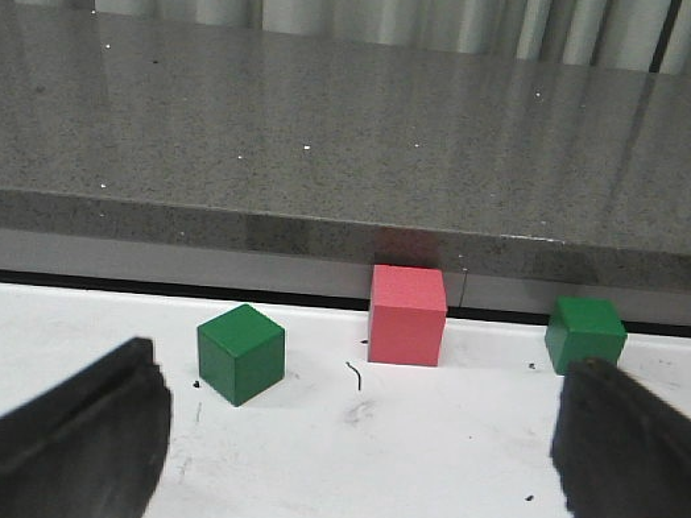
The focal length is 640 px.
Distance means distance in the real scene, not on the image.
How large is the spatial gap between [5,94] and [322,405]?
51.6 centimetres

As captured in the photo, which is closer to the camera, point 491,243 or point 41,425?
point 41,425

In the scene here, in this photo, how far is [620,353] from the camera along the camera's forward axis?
530 millimetres

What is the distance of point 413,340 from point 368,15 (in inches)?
28.91

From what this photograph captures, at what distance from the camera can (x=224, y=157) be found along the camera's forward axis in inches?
25.27

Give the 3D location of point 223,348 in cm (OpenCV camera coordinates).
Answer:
(-8.8, 6.5, 47.3)

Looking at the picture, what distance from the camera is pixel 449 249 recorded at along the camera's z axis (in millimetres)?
562

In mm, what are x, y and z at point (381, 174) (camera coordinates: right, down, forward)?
(36, -84, 639)

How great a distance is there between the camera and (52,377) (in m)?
0.506

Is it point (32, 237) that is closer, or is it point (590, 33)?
point (32, 237)

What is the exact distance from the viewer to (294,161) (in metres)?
0.646

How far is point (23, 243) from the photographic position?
0.585m

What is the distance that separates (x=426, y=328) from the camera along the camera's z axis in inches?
20.48

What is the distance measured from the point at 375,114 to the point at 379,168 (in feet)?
0.521

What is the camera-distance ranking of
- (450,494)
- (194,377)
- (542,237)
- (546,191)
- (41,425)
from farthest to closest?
(546,191)
(542,237)
(194,377)
(450,494)
(41,425)

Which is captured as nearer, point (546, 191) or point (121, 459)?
point (121, 459)

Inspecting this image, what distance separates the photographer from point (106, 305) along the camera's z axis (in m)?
0.584

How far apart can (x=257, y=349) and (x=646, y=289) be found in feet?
1.151

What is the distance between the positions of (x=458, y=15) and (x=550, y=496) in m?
0.848

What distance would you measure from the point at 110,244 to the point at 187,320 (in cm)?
9.7

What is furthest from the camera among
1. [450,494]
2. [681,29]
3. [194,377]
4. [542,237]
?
[681,29]

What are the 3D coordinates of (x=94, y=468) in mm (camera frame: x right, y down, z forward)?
(-33, 28, 89)

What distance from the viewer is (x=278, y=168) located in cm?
63.2
